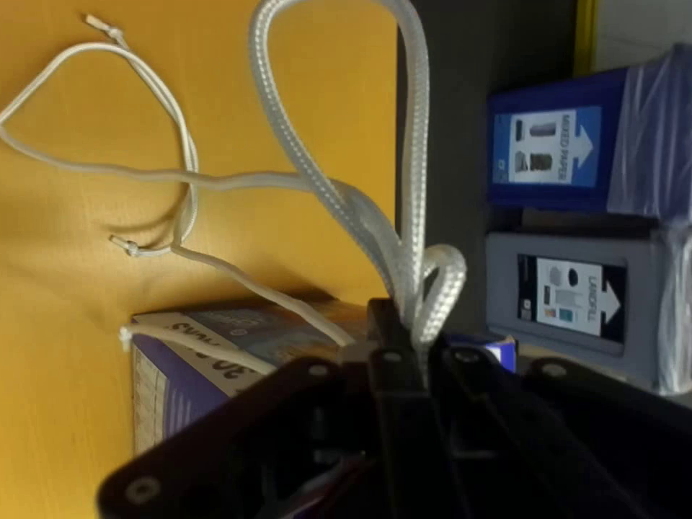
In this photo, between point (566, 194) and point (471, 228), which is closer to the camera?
point (566, 194)

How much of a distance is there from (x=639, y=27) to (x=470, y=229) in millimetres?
1084

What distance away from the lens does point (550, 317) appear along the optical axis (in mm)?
2019

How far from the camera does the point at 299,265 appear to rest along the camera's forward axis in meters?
0.561

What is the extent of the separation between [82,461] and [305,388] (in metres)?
0.436

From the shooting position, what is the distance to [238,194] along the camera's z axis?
511mm

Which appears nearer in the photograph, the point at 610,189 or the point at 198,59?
the point at 198,59

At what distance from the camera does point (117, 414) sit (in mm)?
466

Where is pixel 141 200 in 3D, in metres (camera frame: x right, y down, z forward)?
(-0.182, -0.052, 0.457)

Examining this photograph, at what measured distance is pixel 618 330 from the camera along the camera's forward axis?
1.823 meters

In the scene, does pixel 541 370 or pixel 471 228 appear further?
pixel 471 228

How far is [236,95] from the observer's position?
1.633ft

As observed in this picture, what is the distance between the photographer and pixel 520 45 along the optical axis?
2140 mm

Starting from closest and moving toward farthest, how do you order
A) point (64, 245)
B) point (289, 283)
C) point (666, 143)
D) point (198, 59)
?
point (64, 245) < point (198, 59) < point (289, 283) < point (666, 143)

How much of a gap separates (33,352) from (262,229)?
0.232 metres

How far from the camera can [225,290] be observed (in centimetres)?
51.5

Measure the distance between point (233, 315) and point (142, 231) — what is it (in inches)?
4.43

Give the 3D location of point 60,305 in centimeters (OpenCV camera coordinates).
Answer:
(-24.0, 3.8, 42.7)

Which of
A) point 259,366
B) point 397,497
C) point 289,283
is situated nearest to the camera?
point 397,497

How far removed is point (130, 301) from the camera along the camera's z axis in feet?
1.513

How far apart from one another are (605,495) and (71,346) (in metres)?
0.452

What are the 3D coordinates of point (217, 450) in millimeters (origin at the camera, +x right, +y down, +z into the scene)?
(-23, 34, 92)

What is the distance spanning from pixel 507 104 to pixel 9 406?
1.954 m
